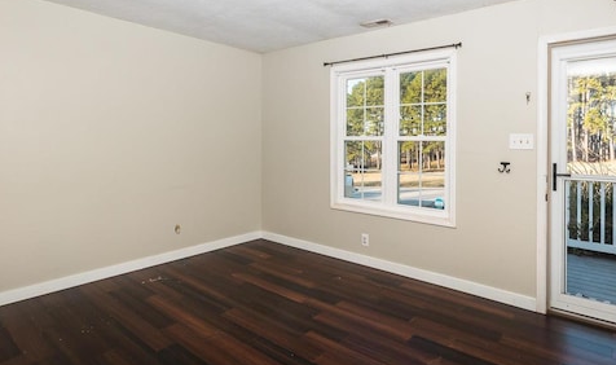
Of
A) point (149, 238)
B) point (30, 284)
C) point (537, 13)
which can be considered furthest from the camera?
point (149, 238)

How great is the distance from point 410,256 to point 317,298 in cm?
108

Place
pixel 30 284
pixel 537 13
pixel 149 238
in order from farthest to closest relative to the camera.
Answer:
pixel 149 238 > pixel 30 284 > pixel 537 13

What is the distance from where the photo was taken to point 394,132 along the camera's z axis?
155 inches

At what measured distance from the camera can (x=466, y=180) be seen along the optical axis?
11.1 ft

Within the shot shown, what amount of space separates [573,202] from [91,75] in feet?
14.7

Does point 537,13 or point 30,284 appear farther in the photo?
point 30,284

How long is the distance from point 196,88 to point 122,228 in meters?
1.72

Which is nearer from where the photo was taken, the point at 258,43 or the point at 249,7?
the point at 249,7

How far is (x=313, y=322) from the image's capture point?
2895mm

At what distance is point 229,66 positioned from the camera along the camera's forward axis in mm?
4738

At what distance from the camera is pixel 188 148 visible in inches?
174

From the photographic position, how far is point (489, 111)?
10.4 ft

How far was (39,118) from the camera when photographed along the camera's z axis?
11.1ft

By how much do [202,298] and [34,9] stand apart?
2821mm

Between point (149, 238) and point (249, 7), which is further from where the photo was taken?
point (149, 238)

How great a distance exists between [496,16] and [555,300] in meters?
2.40

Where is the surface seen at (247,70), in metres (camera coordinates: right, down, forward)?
(-0.78, -1.48, 4.95)

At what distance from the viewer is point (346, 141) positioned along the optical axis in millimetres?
4428

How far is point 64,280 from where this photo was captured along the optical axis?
360 centimetres

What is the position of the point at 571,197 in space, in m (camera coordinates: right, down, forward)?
(2.27, 0.13, 3.14)

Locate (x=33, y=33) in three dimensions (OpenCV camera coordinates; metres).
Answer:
(-2.32, -1.27, 3.26)

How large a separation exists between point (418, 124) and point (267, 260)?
7.29 ft
